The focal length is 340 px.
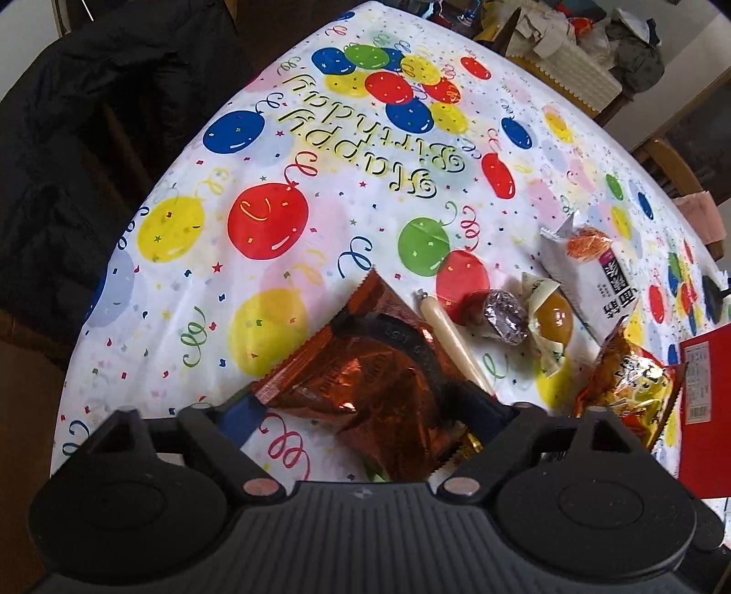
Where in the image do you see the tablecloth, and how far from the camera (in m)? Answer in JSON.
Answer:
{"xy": [273, 151], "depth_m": 0.199}

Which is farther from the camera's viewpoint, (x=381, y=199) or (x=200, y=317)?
(x=381, y=199)

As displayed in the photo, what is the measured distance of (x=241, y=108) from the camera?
20.3 cm

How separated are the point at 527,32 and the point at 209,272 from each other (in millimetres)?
1857

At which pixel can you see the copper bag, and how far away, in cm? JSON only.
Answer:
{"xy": [366, 366], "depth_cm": 12.6}

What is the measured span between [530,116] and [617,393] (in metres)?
0.310

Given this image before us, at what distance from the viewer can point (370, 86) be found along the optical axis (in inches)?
9.71

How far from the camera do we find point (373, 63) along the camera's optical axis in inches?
10.28

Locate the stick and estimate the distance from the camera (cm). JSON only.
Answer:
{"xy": [449, 341], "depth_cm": 18.9}

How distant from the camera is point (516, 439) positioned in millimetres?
77

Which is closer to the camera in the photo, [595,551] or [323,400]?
[595,551]

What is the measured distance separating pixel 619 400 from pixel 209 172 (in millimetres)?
294

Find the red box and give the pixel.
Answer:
(707,411)

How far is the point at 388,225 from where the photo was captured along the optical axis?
0.205m

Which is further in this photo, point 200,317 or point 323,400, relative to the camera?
point 200,317

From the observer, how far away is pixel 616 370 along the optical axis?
176 mm

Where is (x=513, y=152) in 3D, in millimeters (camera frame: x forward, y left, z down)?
(275, -141, -143)

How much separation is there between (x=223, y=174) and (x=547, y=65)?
6.301ft

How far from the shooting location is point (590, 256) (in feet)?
0.674

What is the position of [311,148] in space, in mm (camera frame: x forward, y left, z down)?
(207, 33, -103)

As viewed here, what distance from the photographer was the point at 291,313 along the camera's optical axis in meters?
0.172
